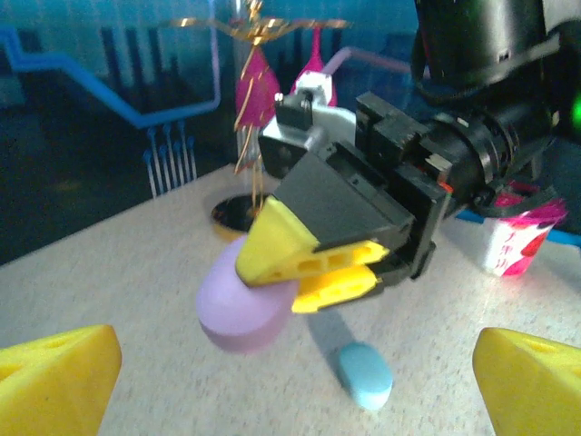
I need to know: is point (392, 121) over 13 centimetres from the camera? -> Yes
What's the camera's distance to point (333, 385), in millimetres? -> I'd estimate 330 millimetres.
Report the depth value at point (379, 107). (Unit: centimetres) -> About 16.8 centimetres from the camera.
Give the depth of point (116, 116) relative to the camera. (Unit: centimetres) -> Somewhere near 58.2 centimetres.
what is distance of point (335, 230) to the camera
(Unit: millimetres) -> About 149 millimetres.
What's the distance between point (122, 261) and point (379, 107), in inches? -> Somewhere around 17.8 inches.
